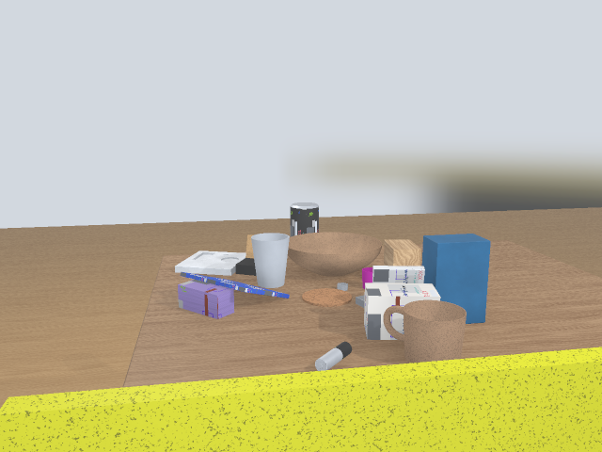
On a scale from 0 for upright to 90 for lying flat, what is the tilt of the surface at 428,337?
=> 3 deg.
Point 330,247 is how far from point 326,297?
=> 0.263 m.
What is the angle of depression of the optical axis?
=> 11 deg.
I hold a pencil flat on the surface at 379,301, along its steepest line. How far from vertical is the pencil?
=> 0 deg.
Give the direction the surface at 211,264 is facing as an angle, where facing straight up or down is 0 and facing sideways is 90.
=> 2 deg.
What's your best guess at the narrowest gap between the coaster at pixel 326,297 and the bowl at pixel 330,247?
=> 0.047 m.
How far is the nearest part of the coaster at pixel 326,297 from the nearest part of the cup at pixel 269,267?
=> 0.063 m.
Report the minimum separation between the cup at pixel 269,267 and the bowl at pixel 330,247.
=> 0.016 m.
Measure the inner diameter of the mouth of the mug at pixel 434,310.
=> 0.079 m.
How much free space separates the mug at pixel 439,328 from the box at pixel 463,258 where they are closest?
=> 0.073 m.
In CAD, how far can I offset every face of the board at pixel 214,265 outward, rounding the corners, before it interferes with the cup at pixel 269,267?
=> 0.074 m.
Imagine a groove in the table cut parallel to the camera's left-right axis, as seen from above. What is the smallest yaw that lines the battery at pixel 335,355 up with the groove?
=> 56 deg.
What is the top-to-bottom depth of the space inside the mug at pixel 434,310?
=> 0.064 m.
